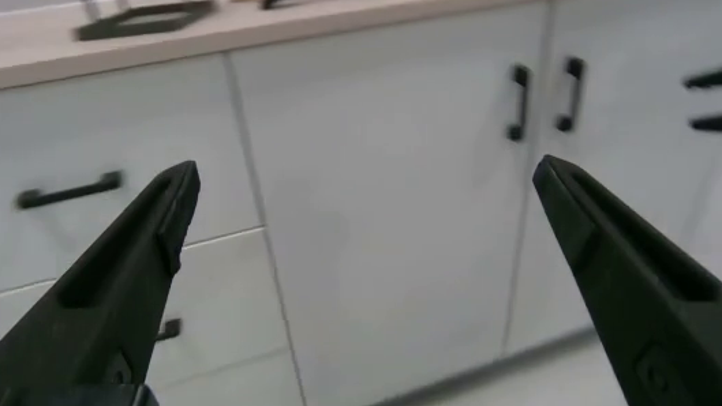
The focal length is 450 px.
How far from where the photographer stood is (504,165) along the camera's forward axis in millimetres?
655

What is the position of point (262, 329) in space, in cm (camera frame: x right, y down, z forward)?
(-14.3, 18.2, 63.9)

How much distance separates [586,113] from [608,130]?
6.1cm

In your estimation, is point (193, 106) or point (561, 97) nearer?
point (193, 106)

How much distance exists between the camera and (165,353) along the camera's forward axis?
0.598 meters

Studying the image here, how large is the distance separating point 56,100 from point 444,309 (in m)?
0.621

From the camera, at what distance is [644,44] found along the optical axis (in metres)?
0.636

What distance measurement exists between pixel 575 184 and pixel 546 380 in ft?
3.172

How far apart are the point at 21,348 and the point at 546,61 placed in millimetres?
637

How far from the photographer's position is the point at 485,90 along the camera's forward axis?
583mm

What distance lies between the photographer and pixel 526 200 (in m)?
0.704

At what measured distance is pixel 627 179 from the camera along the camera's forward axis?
762 millimetres

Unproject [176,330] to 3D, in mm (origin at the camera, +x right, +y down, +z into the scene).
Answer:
(-241, 167, 570)

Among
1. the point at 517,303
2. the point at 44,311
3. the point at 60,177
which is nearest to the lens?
the point at 44,311

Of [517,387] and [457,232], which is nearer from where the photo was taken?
[457,232]

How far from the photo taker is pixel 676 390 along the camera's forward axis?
0.082 metres

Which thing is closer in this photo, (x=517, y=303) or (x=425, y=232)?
(x=425, y=232)

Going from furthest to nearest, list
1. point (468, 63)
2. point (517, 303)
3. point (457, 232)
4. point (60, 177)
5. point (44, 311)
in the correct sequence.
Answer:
point (517, 303), point (457, 232), point (468, 63), point (60, 177), point (44, 311)

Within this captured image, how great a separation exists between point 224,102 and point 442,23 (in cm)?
26.3

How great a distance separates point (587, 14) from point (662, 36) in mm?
145

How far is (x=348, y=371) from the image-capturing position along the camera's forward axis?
2.449ft

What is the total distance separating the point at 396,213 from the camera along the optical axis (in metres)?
0.626

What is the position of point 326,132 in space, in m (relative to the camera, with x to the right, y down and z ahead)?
(-0.042, -0.084, 0.532)
